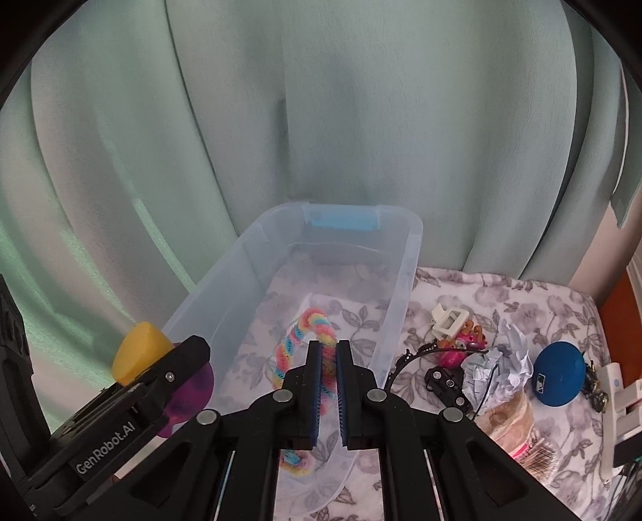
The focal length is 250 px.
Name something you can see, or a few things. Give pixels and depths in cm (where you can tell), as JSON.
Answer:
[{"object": "blue ball", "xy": [560, 373]}, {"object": "bin", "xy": [397, 289], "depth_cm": 19.6}, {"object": "white clip", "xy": [450, 321], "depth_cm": 30.7}, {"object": "pink toy", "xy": [462, 345], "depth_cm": 27.5}, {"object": "floral cloth", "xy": [554, 305]}, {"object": "small black car", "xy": [445, 385], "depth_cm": 24.5}]

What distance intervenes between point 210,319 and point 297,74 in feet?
1.003

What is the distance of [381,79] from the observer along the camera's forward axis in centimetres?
18.8

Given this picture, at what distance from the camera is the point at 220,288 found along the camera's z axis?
0.282 meters

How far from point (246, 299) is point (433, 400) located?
0.285 metres

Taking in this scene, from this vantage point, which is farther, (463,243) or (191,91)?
(463,243)

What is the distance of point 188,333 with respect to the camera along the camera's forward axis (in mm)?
243

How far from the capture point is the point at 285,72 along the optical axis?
0.210 meters

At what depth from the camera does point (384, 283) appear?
37.7 centimetres

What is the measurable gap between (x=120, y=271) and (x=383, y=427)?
0.330 metres

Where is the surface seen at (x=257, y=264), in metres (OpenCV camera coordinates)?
(-0.091, -0.026, 0.341)

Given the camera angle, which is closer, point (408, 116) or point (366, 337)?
point (408, 116)

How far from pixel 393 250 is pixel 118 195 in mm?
363

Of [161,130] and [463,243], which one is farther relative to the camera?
[463,243]

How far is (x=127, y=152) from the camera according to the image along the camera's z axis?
0.685 ft

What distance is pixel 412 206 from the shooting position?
314mm

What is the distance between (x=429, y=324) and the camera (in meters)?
0.339

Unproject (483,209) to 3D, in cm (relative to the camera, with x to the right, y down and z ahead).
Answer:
(21.4, -9.8, 26.8)
